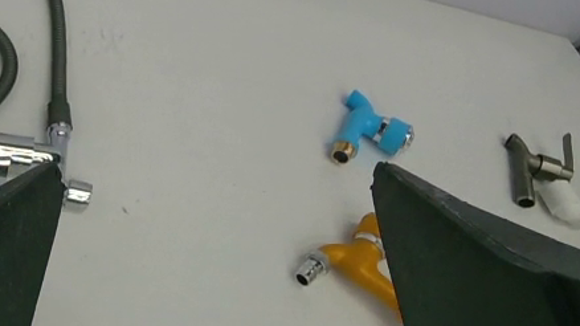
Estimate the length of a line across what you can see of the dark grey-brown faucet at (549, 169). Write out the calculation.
Actual span ≈ 7.7 cm
Edge pixels: (511, 171), (573, 169)
Span in pixels = √((573 - 511)² + (171 - 169)²) = 62 px
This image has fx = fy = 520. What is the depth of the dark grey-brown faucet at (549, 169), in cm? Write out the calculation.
Depth = focal length · actual span / span in pixels = 520 · 7.7 / 62 = 64.6 cm
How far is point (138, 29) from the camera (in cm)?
56.8
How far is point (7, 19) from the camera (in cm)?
51.5
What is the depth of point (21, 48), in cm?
49.8
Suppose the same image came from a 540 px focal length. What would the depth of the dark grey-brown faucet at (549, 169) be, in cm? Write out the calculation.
Depth = focal length · actual span / span in pixels = 540 · 7.7 / 62 = 67.1 cm
